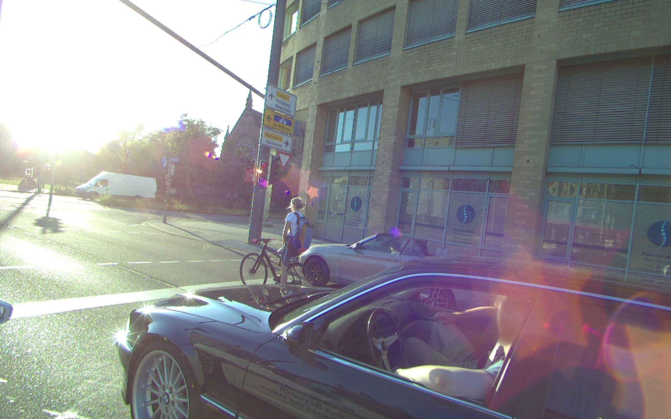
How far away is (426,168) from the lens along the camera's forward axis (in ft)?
44.9

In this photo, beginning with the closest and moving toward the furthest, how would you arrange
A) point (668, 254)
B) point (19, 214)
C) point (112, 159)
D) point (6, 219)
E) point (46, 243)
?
point (46, 243)
point (668, 254)
point (6, 219)
point (19, 214)
point (112, 159)

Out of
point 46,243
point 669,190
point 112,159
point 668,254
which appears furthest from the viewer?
point 112,159

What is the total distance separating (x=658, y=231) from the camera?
31.7 ft

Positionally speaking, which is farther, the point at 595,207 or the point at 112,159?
the point at 112,159

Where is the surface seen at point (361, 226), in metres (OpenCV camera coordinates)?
(1.16, 0.33, 16.36)

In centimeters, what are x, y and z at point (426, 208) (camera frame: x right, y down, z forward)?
(365, -42, 1406)

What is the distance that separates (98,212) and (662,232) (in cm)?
2497

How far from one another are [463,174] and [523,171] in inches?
92.4

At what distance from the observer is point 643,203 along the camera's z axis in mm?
9819

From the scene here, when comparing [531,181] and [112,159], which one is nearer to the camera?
[531,181]

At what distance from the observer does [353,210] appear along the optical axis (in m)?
16.8

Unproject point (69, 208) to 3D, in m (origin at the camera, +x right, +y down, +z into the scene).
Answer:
(-15.11, -0.57, 19.46)

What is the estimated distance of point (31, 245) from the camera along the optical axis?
7.77 meters

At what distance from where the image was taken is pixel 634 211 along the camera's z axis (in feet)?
32.6

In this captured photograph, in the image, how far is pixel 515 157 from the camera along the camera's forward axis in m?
11.7

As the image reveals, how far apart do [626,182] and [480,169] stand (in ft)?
13.4

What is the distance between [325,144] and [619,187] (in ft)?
41.7

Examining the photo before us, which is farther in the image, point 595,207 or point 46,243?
point 595,207

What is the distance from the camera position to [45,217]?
14.1 metres

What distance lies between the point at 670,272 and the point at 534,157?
4.63 metres

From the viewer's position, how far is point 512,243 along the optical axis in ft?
36.4

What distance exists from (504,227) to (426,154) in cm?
411
